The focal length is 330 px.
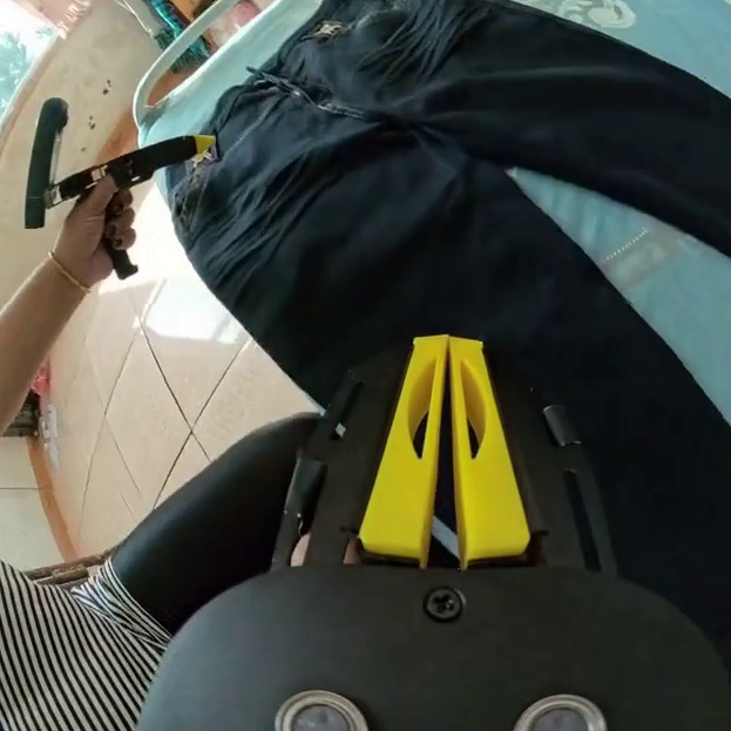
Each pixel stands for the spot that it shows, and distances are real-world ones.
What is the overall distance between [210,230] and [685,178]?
55.5 centimetres

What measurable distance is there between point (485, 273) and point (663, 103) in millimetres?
306

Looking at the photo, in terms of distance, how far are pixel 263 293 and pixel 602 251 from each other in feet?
1.13

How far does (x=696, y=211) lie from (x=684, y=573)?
1.142 ft

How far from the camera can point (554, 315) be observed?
236 millimetres

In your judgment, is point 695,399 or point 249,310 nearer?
point 695,399

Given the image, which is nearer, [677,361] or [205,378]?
[677,361]

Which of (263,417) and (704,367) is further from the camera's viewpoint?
(263,417)

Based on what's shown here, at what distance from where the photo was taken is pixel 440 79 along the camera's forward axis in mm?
294

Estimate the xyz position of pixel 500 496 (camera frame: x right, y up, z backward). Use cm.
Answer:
(2.8, -2.9, -6.4)

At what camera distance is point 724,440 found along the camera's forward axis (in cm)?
16.5

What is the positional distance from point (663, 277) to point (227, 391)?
1.23m

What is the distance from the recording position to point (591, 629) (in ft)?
0.11

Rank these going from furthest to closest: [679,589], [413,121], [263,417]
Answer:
1. [263,417]
2. [413,121]
3. [679,589]

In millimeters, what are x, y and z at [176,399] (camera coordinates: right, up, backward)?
(-793, -141, -1289)

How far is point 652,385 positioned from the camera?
19.8 cm

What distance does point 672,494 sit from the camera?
18.1 cm

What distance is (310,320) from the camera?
0.33m

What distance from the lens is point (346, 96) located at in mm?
329

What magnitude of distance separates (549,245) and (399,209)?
5.67 inches

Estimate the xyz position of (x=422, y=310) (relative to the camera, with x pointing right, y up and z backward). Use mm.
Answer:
(49, 48, -283)

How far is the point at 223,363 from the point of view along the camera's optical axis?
3.849ft

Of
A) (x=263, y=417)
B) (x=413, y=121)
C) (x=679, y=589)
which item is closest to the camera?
(x=679, y=589)
